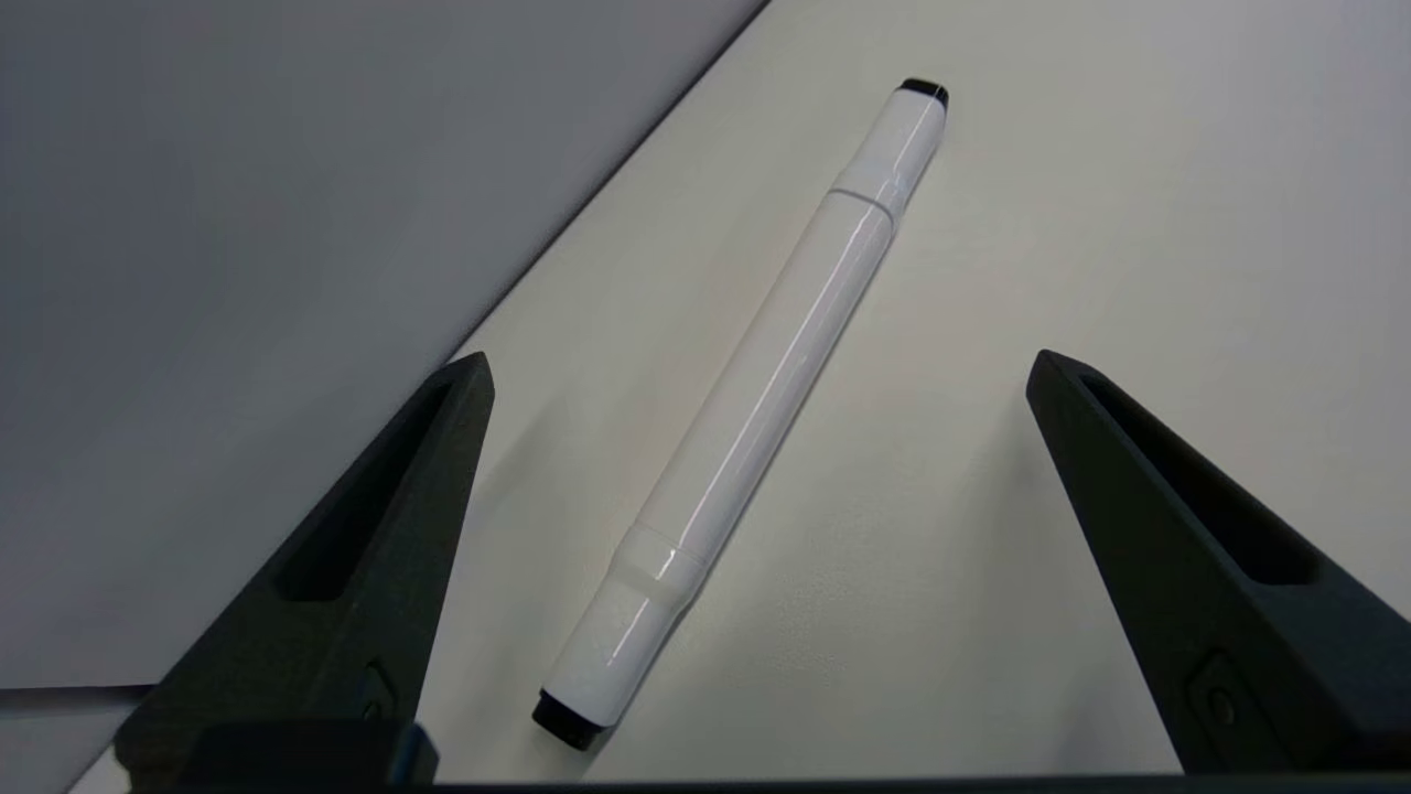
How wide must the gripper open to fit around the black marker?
18 mm.
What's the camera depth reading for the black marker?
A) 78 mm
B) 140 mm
B
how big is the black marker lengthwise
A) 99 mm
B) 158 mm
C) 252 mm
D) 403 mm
B
